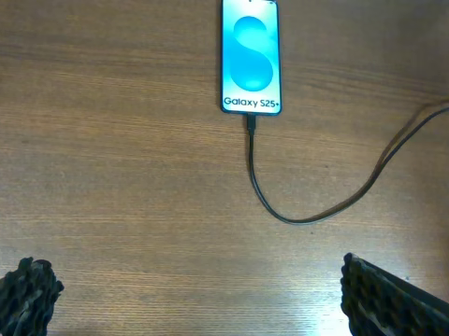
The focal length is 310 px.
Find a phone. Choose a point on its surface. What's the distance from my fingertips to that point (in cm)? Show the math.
Where the fingertips would meet: pixel (198, 275), depth ≈ 9.5 cm
Phone: pixel (252, 83), depth ≈ 37.1 cm
Ahead = object depth − fingertip depth = 37.1 − 9.5 = 27.6 cm
Right of the fingertips ≈ 6.2 cm
Down from the fingertips ≈ -13.8 cm
Straight-line distance = √(ahead² + right² + down²) = √(27.6² + 6.2² + (-13.8)²) = 31.5 cm
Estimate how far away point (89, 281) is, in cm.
31.5
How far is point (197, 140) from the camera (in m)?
0.36
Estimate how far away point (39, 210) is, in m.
0.32
